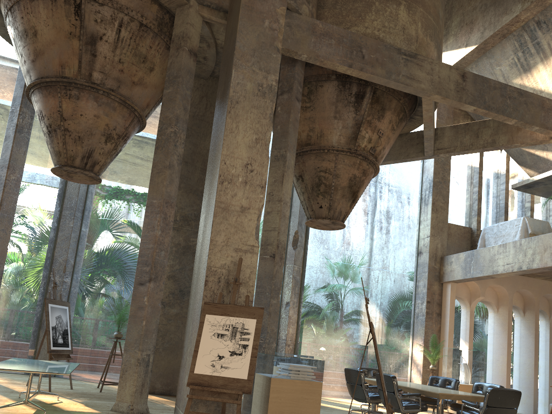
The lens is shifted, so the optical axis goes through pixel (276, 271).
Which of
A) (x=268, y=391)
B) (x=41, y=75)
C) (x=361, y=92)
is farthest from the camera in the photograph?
(x=361, y=92)

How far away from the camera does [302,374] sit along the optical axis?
99.2ft

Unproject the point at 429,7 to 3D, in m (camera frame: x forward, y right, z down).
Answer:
(8.73, 2.84, -4.86)

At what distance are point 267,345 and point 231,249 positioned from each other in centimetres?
209

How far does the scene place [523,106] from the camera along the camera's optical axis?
882 centimetres

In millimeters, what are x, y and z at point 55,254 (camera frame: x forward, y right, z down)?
(10369, -4832, -358)

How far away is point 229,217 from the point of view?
229 inches

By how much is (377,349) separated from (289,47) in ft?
15.9

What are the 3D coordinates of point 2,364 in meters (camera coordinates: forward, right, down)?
(5.99, -3.45, 1.18)

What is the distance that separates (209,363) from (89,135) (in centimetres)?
482

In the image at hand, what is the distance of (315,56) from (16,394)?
6.97 m

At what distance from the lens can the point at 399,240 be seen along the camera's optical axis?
56161mm

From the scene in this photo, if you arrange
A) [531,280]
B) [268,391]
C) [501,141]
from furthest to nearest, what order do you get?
1. [531,280]
2. [501,141]
3. [268,391]

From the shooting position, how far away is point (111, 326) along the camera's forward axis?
1502 inches

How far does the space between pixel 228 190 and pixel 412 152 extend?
646 cm

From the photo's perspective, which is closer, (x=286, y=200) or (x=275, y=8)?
(x=275, y=8)

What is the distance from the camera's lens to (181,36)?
748 cm

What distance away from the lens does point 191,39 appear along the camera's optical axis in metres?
7.52

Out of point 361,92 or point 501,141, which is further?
point 501,141

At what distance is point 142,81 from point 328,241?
4626cm

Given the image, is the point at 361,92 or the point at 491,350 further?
the point at 491,350

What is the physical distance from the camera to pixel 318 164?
9.04 meters

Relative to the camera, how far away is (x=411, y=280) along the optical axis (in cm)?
5472
